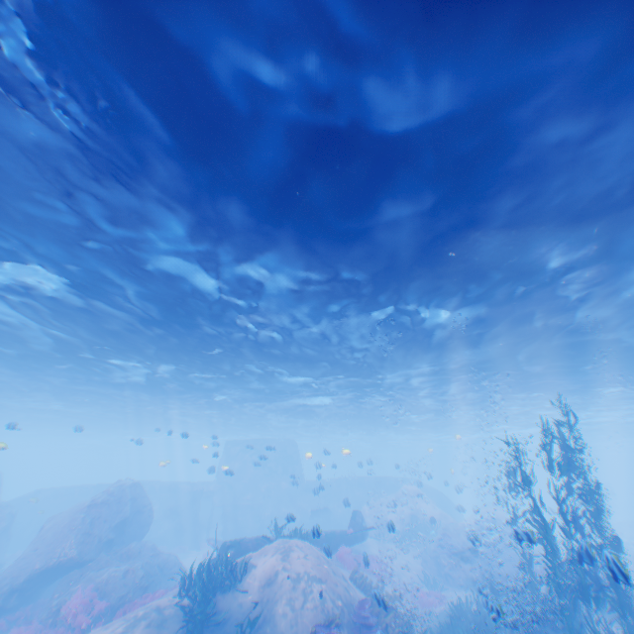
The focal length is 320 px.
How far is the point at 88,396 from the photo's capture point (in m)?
28.9

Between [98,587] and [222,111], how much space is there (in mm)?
20536

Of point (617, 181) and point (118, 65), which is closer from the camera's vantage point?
point (118, 65)

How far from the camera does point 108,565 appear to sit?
54.1 feet

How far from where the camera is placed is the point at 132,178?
7.83m

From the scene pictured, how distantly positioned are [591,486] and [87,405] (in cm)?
3956

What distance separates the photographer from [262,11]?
16.4 feet

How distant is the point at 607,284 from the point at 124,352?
2339cm

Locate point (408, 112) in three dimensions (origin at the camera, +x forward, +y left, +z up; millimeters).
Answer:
(6363, -1839, 4106)

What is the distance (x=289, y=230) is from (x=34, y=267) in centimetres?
940

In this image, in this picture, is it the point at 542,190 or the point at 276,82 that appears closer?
the point at 276,82

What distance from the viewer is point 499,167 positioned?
7.47 meters

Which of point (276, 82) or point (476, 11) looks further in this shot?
point (276, 82)

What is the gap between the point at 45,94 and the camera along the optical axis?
6.13 metres

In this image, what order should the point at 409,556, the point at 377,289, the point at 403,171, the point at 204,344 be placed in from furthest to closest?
1. the point at 409,556
2. the point at 204,344
3. the point at 377,289
4. the point at 403,171

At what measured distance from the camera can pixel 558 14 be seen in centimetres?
501

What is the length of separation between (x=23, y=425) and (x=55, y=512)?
69.8ft

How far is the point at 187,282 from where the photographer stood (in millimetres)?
11961

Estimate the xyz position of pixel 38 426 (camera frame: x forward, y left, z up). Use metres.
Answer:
(45.91, 40.38, -15.85)

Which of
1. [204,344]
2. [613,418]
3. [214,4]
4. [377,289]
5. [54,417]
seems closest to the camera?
[214,4]

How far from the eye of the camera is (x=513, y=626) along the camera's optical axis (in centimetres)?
792

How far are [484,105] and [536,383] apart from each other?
2379 centimetres

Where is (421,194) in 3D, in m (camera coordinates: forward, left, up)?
(8.19, -2.70, 3.16)
